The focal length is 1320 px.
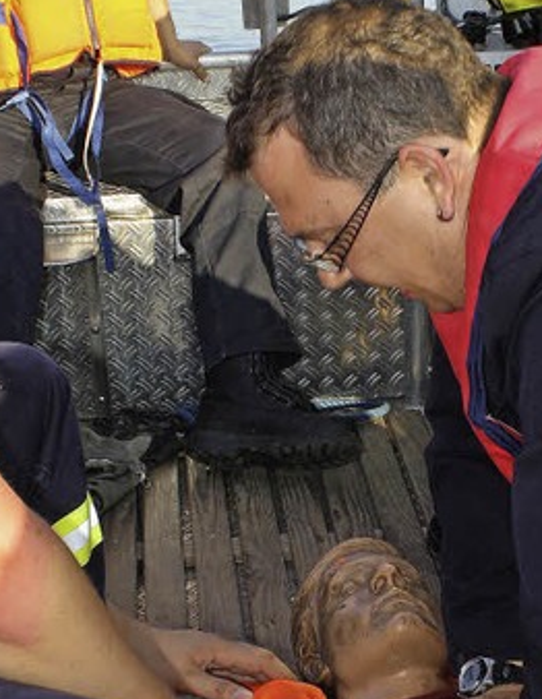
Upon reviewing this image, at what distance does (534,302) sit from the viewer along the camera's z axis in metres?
1.65

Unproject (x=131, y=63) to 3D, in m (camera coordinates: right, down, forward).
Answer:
(-0.48, -0.99, 4.64)

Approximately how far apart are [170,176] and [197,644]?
2029mm

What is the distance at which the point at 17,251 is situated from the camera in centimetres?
406

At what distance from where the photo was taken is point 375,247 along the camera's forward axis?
6.33 feet

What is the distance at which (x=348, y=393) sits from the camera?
4473mm

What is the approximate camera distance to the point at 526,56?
1.85 meters

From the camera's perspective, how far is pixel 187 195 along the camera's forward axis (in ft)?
13.9

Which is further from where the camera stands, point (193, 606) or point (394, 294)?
point (394, 294)

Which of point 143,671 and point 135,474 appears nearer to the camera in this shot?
point 143,671

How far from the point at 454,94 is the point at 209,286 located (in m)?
2.42

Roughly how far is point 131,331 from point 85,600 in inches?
101

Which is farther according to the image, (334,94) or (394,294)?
(394,294)

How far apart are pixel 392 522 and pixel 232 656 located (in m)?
1.23

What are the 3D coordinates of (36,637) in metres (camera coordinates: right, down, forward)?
(-0.31, 0.39, 1.82)

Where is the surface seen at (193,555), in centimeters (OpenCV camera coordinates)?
(-21, 57, 369)

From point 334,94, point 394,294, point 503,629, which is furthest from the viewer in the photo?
point 394,294

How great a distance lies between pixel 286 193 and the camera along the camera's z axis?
193 centimetres

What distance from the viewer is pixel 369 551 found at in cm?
286

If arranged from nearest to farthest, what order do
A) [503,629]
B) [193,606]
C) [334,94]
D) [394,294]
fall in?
[334,94] → [503,629] → [193,606] → [394,294]

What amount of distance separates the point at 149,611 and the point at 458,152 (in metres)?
1.98

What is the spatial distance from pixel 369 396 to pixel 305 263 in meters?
0.52

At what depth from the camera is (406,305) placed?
432 centimetres
